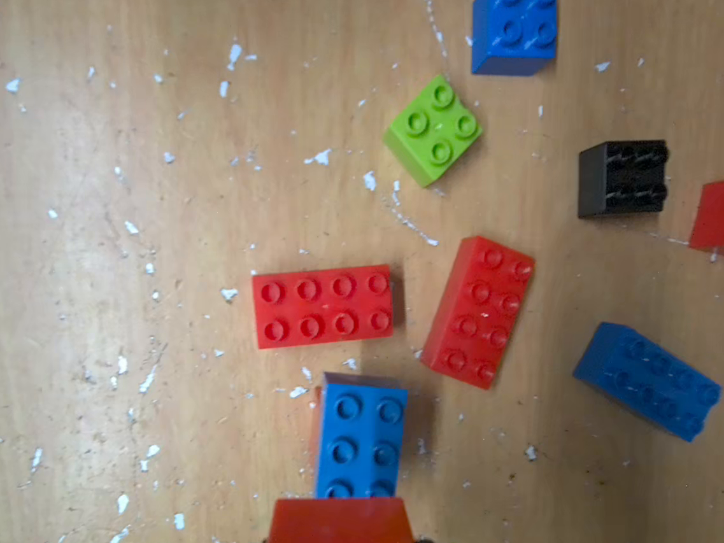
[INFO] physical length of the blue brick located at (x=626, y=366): 6.7 centimetres
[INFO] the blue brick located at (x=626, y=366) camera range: 21.2 centimetres
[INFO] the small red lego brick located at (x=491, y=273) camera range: 20.1 centimetres
